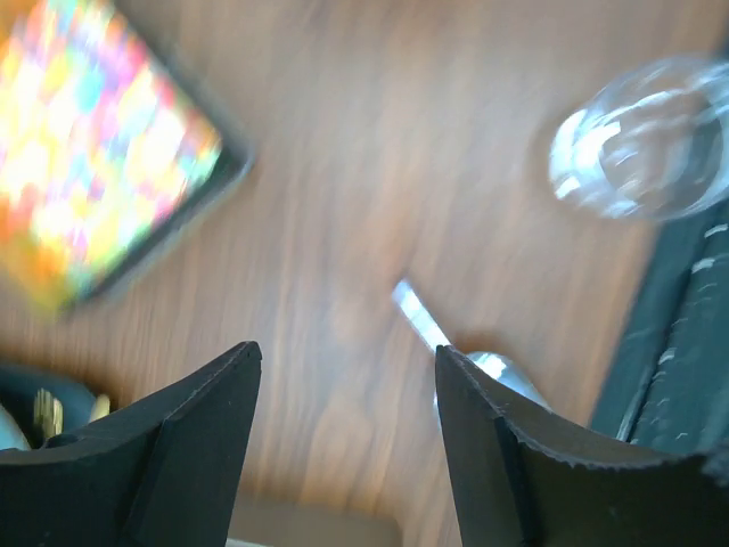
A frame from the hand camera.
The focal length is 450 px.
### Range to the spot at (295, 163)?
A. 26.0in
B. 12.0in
B

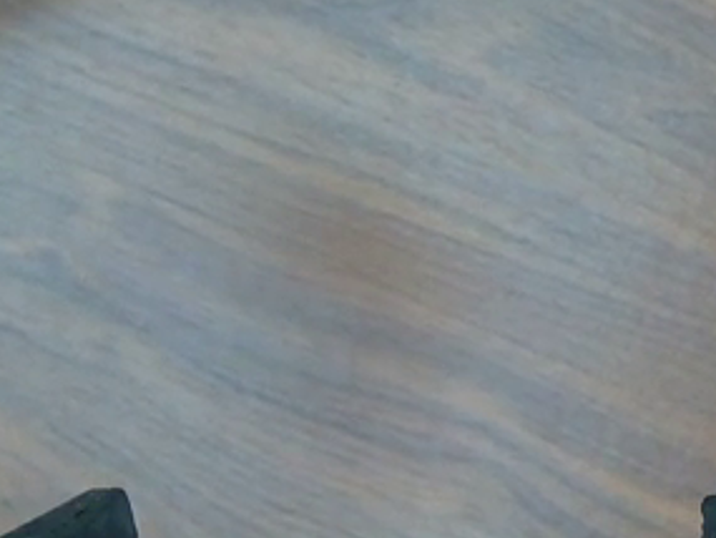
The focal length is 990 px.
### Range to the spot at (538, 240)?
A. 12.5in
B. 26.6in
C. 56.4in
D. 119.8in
A

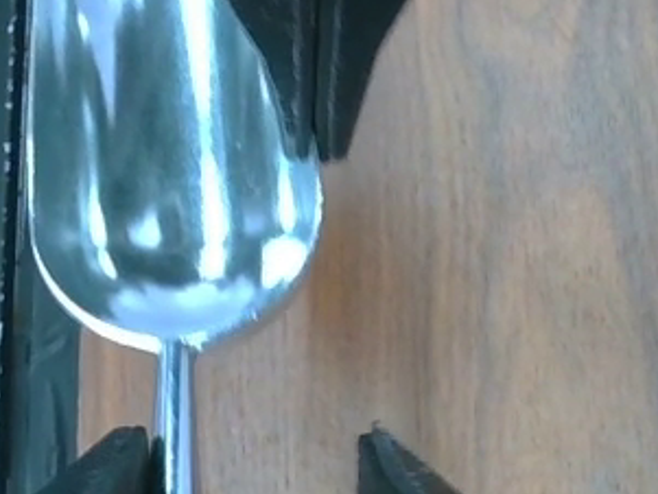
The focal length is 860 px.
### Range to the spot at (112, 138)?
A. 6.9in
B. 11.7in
A

